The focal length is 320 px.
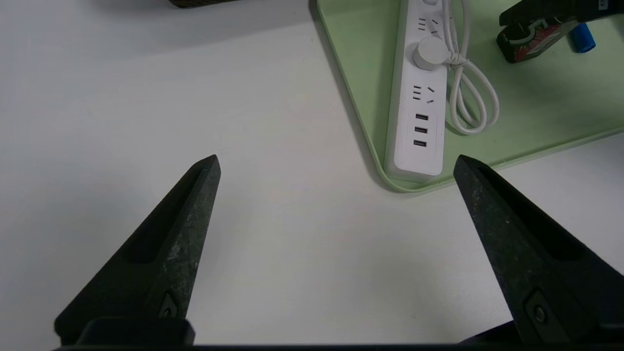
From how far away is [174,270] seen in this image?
0.081m

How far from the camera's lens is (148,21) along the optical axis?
34.8 cm

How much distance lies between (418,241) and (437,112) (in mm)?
129

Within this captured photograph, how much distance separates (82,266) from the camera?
0.279 meters

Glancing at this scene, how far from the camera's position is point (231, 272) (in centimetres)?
28.8

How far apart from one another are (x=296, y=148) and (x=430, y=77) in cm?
15.6

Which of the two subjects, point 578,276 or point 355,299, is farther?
point 355,299

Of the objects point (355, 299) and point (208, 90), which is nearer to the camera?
point (355, 299)

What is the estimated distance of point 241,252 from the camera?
0.964 feet

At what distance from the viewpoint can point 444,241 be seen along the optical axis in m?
0.314

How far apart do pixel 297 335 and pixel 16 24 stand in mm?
429

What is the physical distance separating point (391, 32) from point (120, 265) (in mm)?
377

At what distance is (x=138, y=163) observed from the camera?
0.307 m

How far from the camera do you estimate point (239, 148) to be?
320 millimetres

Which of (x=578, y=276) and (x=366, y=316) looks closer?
(x=578, y=276)

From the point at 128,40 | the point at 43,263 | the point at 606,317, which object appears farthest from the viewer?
the point at 128,40

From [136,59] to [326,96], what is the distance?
20.9 cm

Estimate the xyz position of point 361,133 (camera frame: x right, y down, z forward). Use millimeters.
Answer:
(56, -43, 336)

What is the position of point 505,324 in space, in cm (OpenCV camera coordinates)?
(18.7, 14.4, 29.6)

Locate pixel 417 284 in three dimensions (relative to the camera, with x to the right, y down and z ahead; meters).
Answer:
(0.104, 0.107, 0.301)

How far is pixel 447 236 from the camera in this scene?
0.315 meters

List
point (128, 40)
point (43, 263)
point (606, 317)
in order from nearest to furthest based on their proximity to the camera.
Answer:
1. point (606, 317)
2. point (43, 263)
3. point (128, 40)

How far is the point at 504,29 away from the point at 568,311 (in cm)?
39.7
